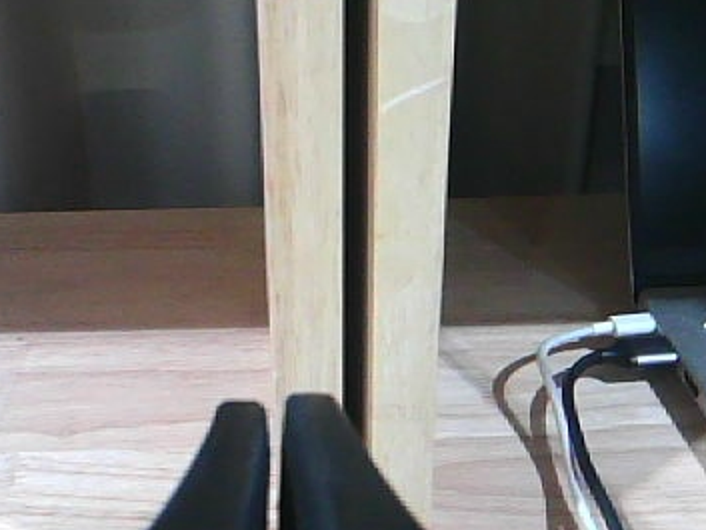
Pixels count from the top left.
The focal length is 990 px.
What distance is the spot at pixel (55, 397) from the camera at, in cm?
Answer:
Depth: 39.9 centimeters.
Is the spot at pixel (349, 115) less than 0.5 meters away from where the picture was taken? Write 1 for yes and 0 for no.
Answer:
1
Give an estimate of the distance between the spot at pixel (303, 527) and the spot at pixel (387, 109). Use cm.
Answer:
~14.3 centimeters
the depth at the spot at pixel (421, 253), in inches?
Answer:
About 9.4 inches.
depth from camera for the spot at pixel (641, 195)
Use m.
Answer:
Around 0.450 meters.
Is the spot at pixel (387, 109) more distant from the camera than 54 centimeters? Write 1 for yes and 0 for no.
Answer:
0
